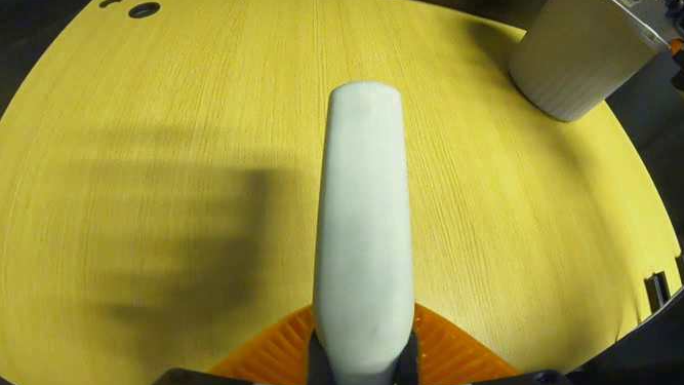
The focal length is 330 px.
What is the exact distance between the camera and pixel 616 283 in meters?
0.332

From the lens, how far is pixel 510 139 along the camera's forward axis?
41.7 cm

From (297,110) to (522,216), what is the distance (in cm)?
30.4

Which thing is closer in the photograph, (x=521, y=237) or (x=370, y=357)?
(x=370, y=357)

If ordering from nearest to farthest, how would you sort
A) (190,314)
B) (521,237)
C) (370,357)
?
(370,357) → (190,314) → (521,237)

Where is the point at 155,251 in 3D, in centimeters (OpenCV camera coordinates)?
(-16.3, 6.2, 25.2)

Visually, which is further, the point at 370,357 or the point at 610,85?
the point at 610,85

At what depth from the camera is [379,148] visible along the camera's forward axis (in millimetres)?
132

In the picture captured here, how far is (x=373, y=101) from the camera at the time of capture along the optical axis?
144 mm

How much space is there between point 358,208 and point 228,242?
189 mm

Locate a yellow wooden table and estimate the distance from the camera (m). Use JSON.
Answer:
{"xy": [196, 120], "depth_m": 0.321}

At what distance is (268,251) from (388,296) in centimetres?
18.8

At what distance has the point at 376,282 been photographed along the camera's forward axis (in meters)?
0.109

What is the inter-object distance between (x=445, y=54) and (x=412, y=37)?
6.6 centimetres

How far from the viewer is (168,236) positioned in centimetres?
26.1

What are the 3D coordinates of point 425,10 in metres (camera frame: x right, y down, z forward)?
(0.165, -0.410, 0.548)

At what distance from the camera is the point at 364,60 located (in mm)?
426

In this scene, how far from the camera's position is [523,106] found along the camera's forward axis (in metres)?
0.465
